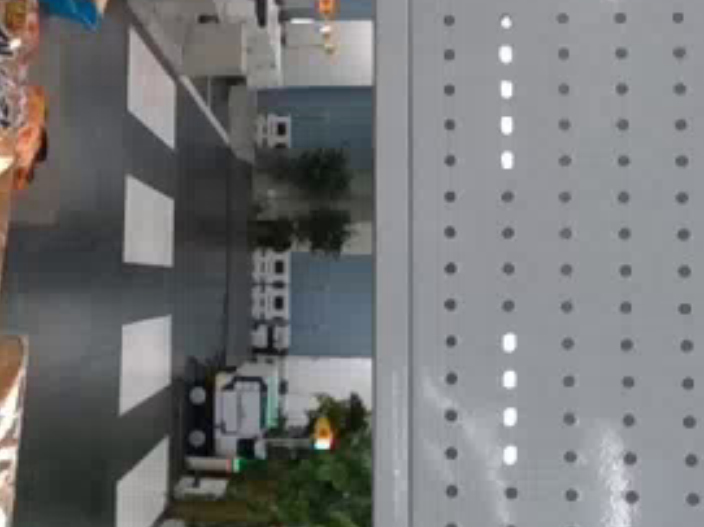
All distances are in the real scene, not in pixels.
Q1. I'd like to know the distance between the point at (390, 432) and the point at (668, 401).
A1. 11.7 centimetres

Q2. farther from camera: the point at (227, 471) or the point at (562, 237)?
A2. the point at (227, 471)

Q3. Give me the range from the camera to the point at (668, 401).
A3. 46.8 centimetres

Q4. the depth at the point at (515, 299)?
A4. 46.5 centimetres

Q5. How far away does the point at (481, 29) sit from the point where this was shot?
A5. 46.6 centimetres

